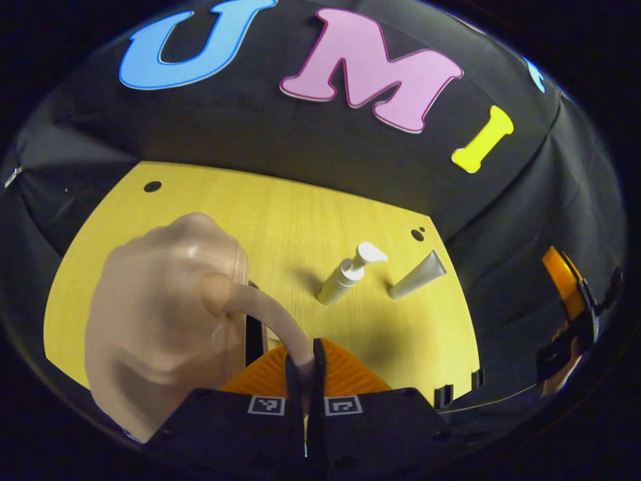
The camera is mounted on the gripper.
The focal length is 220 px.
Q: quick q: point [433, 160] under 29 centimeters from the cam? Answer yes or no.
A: no
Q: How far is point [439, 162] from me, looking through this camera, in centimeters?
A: 51.4 centimeters
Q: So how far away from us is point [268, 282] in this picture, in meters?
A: 0.401 meters
